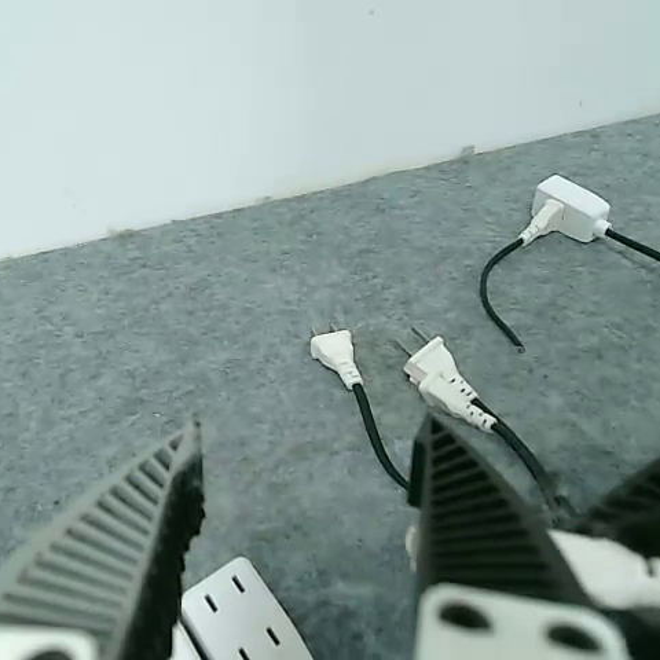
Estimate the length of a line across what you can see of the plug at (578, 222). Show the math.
True size ≈ 4.8 cm
Edges: (533, 206), (604, 232)
Size in the image = √((604 − 533)² + (232 − 206)²) = 76 px
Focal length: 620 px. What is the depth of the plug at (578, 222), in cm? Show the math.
Depth = focal length × true size / size in the image = 620 × 4.8 / 76 = 39.2 cm
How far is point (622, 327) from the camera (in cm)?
33.6
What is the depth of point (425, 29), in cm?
47.1
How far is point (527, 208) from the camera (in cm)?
42.8
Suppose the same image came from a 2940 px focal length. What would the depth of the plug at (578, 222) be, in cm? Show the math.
Depth = focal length × true size / size in the image = 2940 × 4.8 / 76 = 185.7 cm
